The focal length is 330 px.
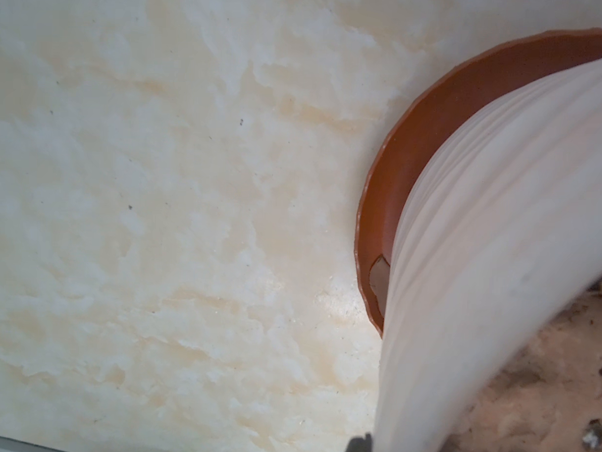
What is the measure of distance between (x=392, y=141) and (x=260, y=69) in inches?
3.21

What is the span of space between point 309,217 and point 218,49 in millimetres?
98

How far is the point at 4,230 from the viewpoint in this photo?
0.28m

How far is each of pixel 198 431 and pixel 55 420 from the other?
13.5 centimetres

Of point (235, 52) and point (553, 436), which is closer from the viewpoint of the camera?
point (553, 436)

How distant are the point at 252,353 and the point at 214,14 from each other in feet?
0.69

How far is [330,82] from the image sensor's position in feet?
0.62

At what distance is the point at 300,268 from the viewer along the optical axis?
23.1cm

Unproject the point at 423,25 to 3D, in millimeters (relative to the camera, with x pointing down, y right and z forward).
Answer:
(-96, 64, 168)

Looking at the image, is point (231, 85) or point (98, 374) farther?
point (98, 374)

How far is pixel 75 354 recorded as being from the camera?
30.9 cm

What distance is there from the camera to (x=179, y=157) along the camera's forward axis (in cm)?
22.6

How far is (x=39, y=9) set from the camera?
21.8 cm

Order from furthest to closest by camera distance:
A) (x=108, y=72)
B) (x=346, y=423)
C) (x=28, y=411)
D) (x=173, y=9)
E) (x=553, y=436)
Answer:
(x=28, y=411), (x=346, y=423), (x=108, y=72), (x=173, y=9), (x=553, y=436)

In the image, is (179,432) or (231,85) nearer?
(231,85)

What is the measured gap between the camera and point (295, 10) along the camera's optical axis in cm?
18.3

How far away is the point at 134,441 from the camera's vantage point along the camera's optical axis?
33.4cm

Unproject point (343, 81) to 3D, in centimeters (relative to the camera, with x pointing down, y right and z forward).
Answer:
(-7.4, 2.5, 18.6)

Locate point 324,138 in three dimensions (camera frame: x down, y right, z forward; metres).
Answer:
(-0.047, 0.016, 0.199)

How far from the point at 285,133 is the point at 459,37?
0.349ft

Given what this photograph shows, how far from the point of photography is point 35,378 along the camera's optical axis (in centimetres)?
33.0

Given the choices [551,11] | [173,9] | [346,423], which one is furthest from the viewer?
[346,423]

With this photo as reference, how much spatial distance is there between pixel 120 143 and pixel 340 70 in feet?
0.46
